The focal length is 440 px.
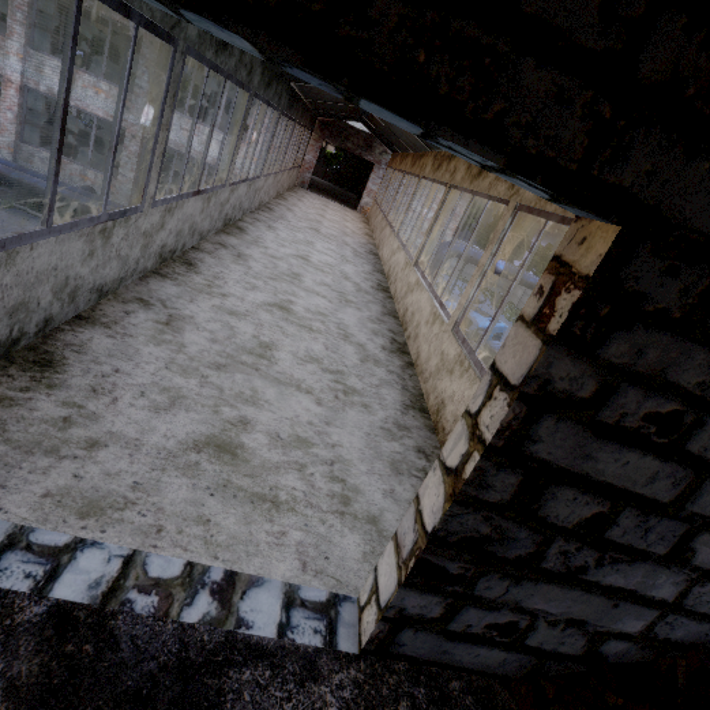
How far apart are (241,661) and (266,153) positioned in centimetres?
1004

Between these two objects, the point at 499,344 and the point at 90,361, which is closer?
the point at 90,361

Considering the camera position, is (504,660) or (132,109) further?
(132,109)

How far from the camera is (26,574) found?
197 centimetres

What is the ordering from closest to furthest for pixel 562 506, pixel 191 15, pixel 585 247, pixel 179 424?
pixel 191 15, pixel 585 247, pixel 562 506, pixel 179 424

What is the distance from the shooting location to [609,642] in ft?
7.16

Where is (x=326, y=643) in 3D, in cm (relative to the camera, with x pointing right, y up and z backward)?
(-13, -140, -214)

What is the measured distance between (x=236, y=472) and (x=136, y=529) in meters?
0.71

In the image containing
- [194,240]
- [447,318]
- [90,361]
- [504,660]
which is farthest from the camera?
[194,240]

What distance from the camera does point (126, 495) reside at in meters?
2.50

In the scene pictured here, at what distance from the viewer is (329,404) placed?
4.15 m

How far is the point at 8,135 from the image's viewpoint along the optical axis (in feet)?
60.6

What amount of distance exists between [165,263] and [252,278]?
119cm

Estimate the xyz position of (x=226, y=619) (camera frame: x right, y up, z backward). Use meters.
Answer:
(-0.59, -1.23, -2.08)

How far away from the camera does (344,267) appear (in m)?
9.27

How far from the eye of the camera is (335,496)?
3078 millimetres

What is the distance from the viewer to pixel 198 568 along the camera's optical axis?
225 centimetres

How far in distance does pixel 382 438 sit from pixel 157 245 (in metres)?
3.45

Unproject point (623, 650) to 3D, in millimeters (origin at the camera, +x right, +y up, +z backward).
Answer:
(1422, -1561, -2218)

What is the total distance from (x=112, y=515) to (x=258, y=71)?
22.1 ft

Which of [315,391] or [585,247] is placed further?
[315,391]

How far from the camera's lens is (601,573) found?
1.96 metres

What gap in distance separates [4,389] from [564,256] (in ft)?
10.7
